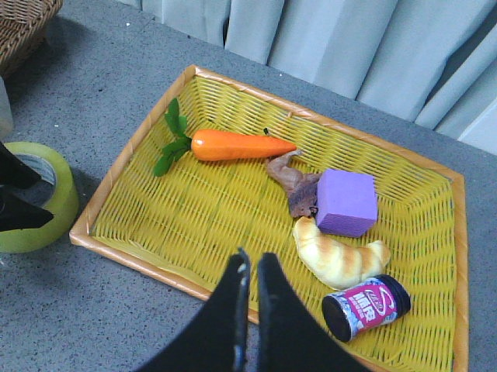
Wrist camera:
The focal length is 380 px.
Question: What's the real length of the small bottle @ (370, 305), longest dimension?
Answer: ~0.087 m

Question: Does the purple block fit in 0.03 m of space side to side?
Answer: no

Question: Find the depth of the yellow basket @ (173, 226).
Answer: ~0.439 m

